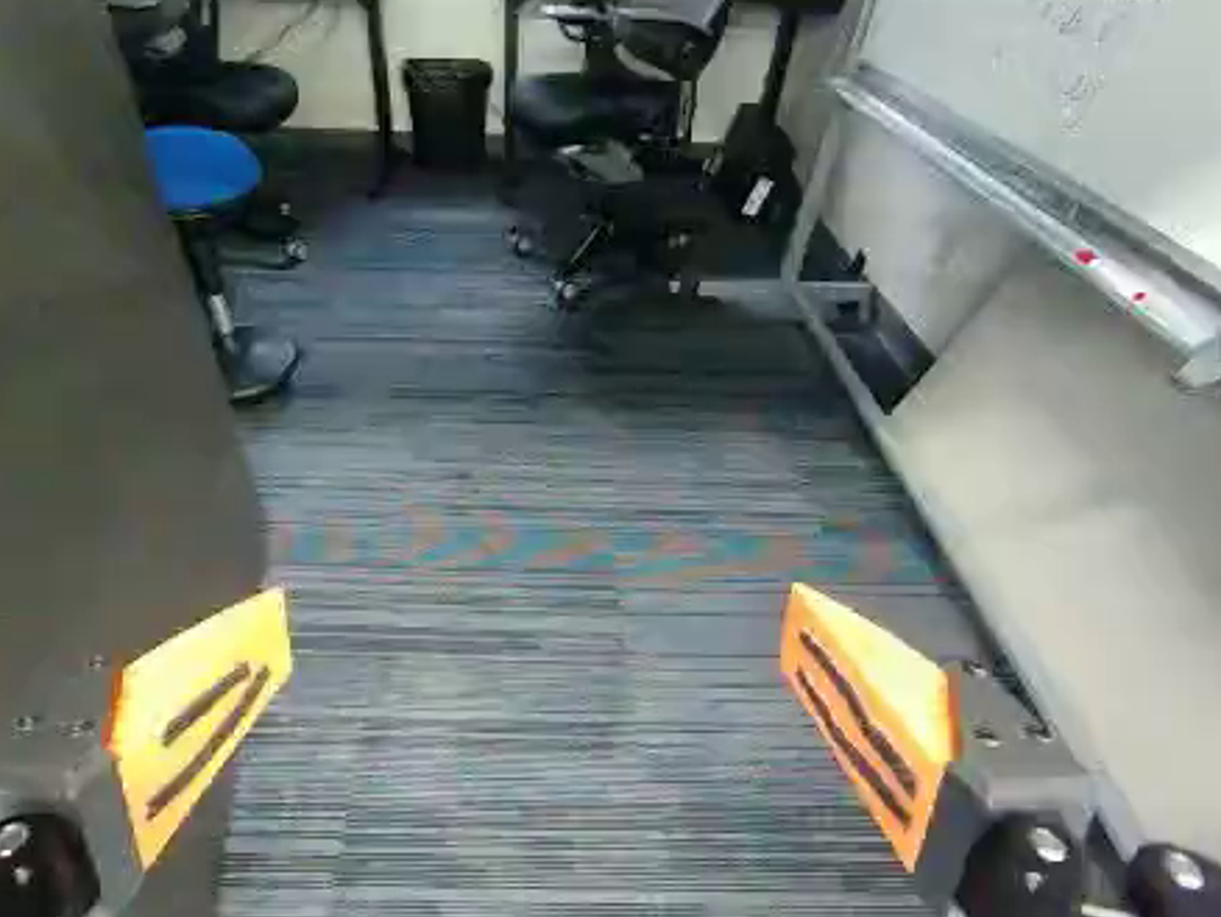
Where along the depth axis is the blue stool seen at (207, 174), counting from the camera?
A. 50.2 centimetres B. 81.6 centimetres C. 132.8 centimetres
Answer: C. 132.8 centimetres
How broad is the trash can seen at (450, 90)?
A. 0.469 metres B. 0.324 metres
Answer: B. 0.324 metres
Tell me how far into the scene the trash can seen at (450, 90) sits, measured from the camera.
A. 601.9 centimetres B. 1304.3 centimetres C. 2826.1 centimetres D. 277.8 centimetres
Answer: D. 277.8 centimetres
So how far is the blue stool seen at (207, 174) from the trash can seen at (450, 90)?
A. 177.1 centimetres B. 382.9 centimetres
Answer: A. 177.1 centimetres
